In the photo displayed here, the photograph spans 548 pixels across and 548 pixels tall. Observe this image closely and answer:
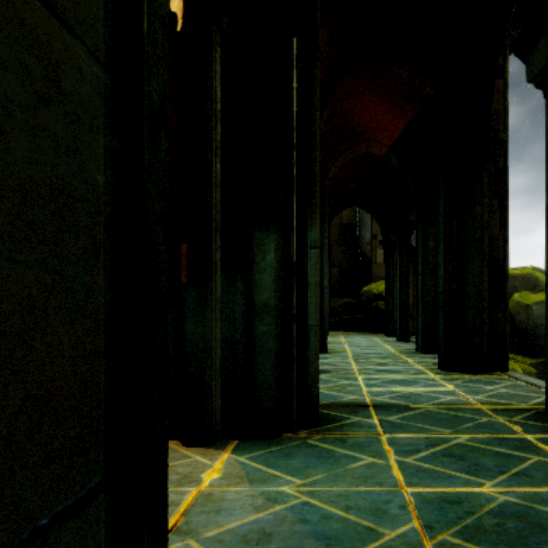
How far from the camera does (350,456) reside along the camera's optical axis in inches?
102

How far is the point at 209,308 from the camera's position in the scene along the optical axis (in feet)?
9.85

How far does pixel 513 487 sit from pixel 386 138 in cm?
807

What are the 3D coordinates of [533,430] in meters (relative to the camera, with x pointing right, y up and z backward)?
(1.93, -1.16, -3.01)

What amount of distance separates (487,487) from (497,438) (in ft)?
3.05

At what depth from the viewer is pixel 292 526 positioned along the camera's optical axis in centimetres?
175

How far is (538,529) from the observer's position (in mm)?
1598

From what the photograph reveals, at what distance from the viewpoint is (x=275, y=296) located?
3112 millimetres

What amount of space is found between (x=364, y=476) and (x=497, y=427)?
1.44 m

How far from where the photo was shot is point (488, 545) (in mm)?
1505

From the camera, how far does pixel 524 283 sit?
1552cm

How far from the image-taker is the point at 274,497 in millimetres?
2043

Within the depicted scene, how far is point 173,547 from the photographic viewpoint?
5.40 feet

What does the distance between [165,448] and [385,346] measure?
1032 centimetres

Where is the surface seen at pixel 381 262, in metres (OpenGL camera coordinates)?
(5.14, 0.50, -20.76)

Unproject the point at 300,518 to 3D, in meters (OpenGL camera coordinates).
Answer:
(0.11, -1.04, -1.81)

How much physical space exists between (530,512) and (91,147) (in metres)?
2.11
